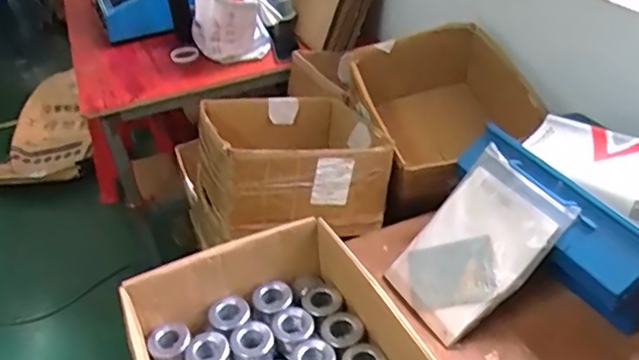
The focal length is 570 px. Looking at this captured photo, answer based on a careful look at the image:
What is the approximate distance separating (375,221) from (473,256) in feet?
0.78

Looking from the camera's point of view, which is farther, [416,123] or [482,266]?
[416,123]

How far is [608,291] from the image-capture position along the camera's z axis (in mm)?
785

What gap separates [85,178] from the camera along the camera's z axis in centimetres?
234.9

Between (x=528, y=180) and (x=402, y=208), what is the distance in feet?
0.94

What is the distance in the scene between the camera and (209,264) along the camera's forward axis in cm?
83.4

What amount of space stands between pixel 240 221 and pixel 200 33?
2.636 feet

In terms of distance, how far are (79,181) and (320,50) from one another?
126.5cm

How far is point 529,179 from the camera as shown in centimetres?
88.3

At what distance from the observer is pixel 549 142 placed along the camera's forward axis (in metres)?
1.00

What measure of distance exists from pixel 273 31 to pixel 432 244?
993 mm

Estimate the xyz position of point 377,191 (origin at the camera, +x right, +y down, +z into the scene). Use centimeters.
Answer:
(10.8, 2.2, 107.2)

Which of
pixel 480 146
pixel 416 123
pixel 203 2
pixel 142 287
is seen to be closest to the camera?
pixel 142 287

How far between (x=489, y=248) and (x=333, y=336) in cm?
28.2

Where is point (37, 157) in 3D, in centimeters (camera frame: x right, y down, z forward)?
(-123.6, -9.9, 245.9)

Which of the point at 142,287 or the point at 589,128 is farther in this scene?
the point at 589,128

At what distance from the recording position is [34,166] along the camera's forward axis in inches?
96.30

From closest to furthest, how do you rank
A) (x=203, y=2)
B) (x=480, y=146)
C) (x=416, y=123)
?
(x=480, y=146) < (x=416, y=123) < (x=203, y=2)

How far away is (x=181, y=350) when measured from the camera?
0.82m

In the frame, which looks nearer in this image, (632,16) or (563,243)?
(563,243)

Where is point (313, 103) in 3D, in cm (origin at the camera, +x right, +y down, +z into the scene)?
(-1.6, -17.5, 131.0)

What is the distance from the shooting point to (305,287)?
945 millimetres

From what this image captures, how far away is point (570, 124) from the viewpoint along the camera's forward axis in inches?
38.99
